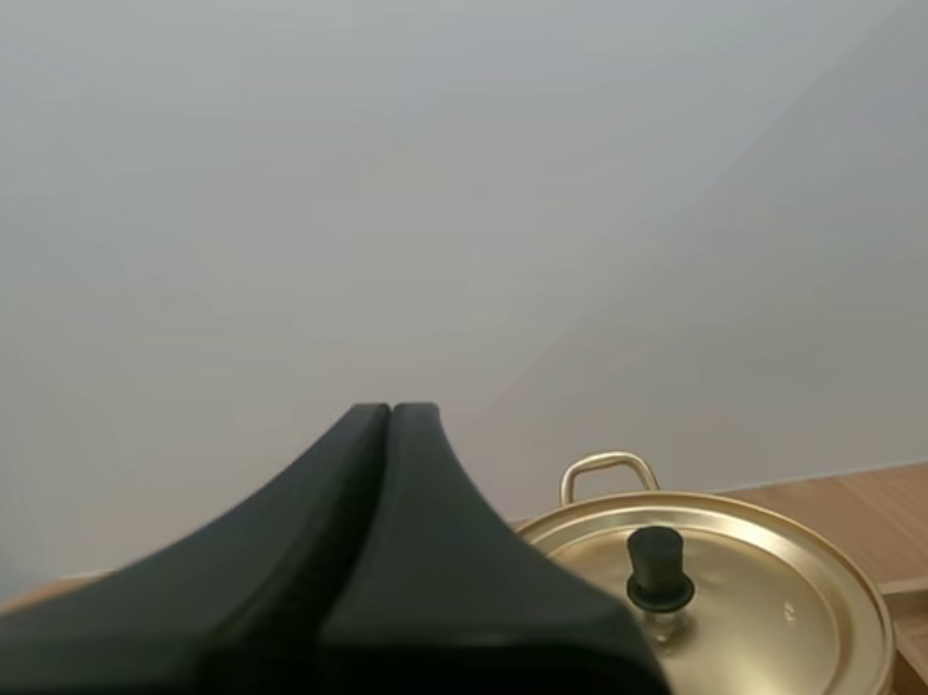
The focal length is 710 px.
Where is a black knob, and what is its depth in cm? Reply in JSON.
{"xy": [658, 583], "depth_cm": 28.7}
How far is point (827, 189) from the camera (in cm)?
46.2
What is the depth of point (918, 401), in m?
0.497
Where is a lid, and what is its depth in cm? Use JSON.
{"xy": [767, 626], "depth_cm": 27.1}
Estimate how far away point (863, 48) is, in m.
0.441
